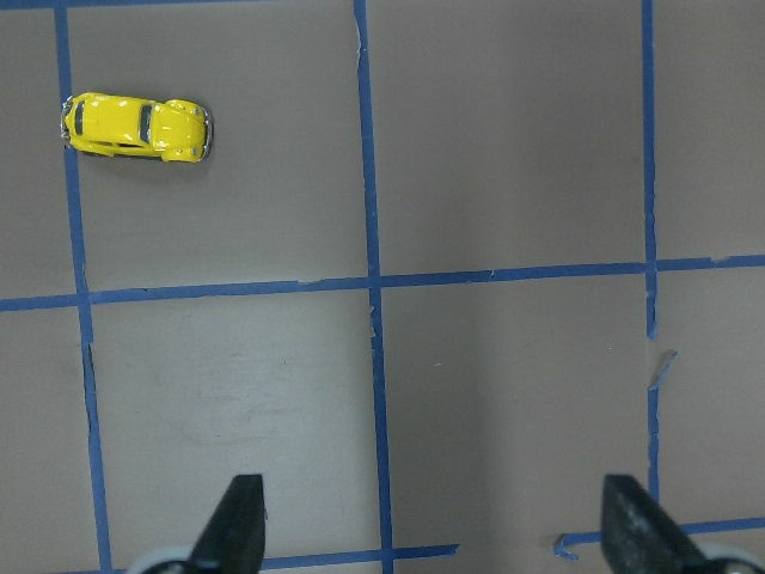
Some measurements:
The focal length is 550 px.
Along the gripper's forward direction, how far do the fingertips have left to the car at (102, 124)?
approx. 28.4 cm

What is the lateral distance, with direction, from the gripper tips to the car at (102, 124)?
left by 23.2 cm

